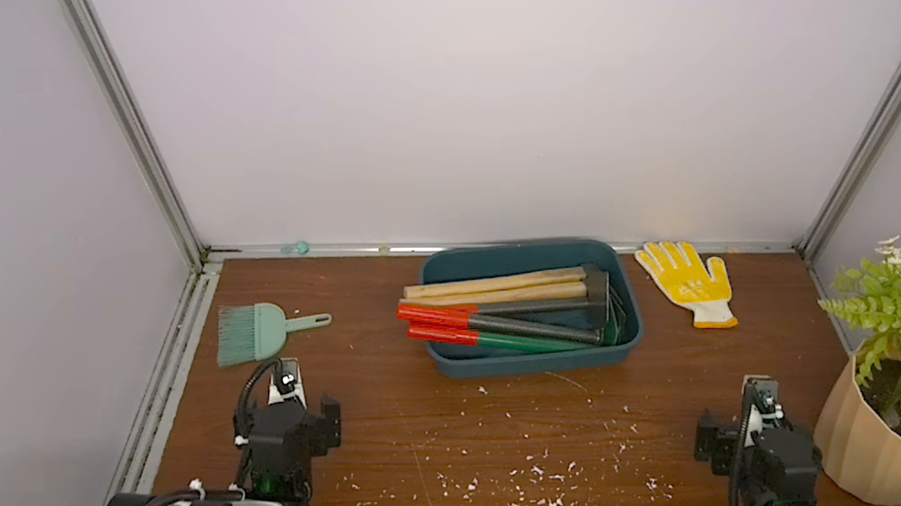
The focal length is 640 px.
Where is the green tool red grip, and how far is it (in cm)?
(430, 335), 99.5 cm
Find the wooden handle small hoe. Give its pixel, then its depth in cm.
(595, 285), 113.5 cm
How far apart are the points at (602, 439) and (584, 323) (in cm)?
21.7
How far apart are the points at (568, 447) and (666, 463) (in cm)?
14.5
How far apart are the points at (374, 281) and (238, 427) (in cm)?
42.6
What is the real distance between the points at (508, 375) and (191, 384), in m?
0.525
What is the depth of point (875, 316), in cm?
75.0
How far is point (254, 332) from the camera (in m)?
1.122
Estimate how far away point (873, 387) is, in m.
0.850
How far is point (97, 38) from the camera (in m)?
0.915
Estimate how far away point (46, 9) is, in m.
0.865
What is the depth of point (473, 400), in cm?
102.6
